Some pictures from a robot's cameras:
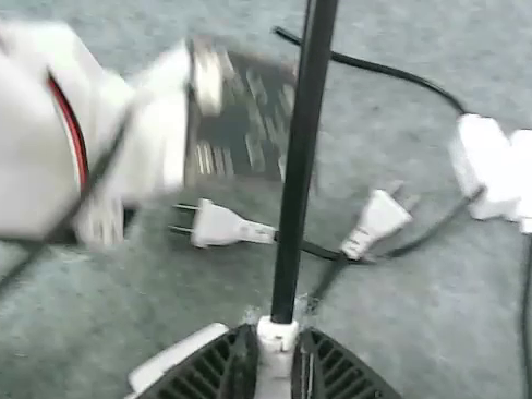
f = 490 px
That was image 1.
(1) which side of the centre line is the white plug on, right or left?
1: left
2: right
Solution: 2
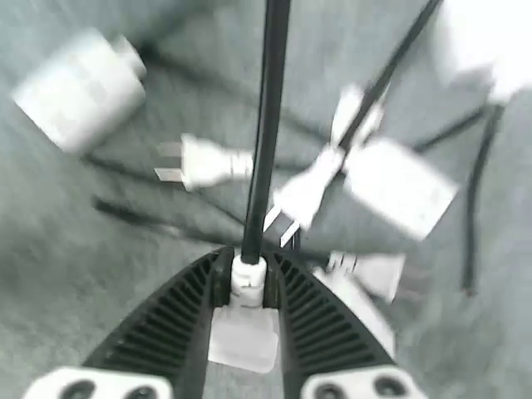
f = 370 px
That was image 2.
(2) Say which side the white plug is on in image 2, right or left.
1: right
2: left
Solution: 2
